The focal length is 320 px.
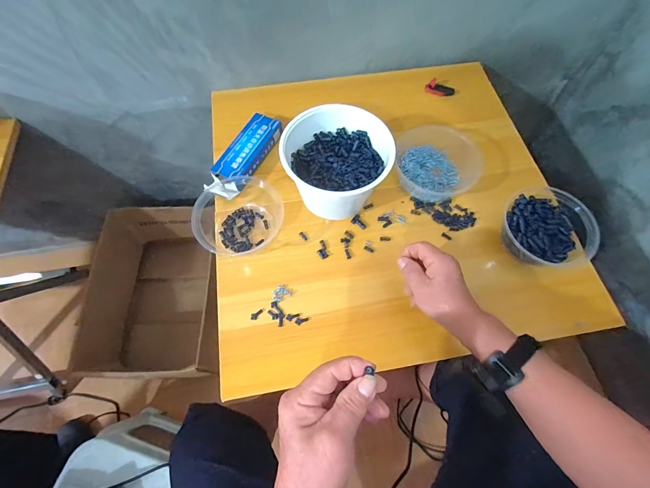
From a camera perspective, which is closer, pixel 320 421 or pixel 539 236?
pixel 320 421

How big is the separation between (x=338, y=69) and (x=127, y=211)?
0.688 metres

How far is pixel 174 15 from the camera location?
54.3 centimetres

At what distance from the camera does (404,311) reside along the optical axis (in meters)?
0.469

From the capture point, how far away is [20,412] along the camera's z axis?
34.47 inches

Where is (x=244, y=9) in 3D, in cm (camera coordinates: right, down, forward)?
(-13.8, -40.1, 55.0)

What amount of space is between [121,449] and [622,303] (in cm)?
116.0

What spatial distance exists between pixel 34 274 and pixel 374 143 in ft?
3.571

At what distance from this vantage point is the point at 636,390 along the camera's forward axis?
79.0 cm

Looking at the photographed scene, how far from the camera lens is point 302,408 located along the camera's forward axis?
0.834 feet

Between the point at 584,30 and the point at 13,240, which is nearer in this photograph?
the point at 584,30

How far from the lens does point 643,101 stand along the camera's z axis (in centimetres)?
65.8

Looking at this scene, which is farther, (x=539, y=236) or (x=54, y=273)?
(x=54, y=273)

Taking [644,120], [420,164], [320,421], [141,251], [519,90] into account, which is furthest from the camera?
[141,251]

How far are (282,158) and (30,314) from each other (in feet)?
3.353

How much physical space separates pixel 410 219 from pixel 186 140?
0.583 m

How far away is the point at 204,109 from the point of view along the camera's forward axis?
701mm

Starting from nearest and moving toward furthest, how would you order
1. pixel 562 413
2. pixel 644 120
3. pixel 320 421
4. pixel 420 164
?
pixel 320 421, pixel 562 413, pixel 420 164, pixel 644 120

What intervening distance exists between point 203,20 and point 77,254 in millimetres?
949

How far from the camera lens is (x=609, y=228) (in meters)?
0.787

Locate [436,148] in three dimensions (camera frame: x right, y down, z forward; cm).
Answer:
(20.2, -17.3, 57.9)

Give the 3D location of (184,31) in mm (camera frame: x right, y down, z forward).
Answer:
(-249, -375, 567)

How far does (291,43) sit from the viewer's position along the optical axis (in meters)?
0.605
